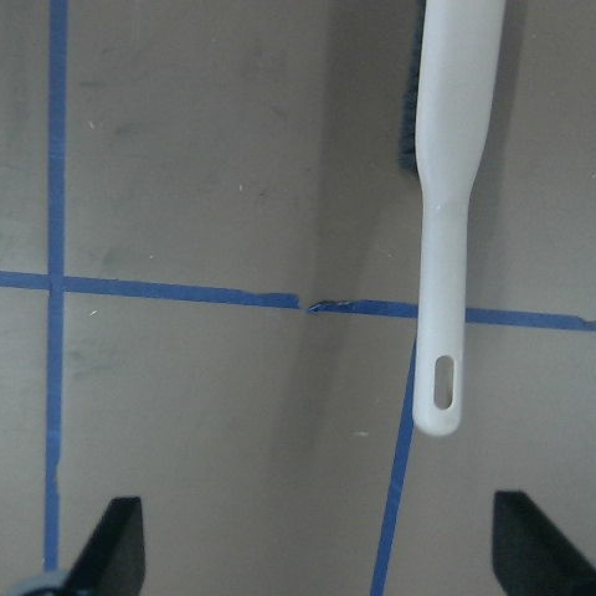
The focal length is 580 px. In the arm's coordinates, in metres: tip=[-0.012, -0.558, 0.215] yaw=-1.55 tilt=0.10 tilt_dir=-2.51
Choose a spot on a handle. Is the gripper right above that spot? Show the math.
Handle: at (441, 292)
Spot straight below the gripper: (273, 327)
Offset right in the image ≈ 0.087 m
Offset up in the image ≈ 0.031 m
Image right, in the arm's axes = (cos(yaw), sin(yaw)) = (cos(-1.55), sin(-1.55)) = (0.021, -1.000)
Image up, in the arm's axes = (-sin(yaw), cos(yaw)) = (1.000, 0.021)
Move = offset right × image right + offset up × image up = 0.087 × (0.021, -1.000) + 0.031 × (1.000, 0.021) = (0.033, -0.086) m
New position = tip + move = (-0.012, -0.558) + (0.033, -0.086) = (0.021, -0.644) m
Length of the move = √(0.033² + (-0.086)²) = 0.092 m
Lined up (within 0.02 m)? 0.092 ≥ 0.02, so no
